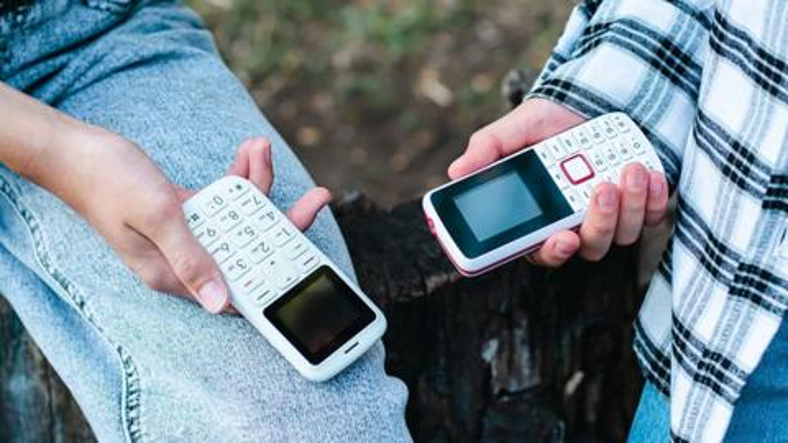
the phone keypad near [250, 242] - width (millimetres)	38
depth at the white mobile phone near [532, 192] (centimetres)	80
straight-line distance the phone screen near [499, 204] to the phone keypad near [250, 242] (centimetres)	12
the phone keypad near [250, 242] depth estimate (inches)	30
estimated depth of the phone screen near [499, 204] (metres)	0.79
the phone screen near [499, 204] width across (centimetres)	4
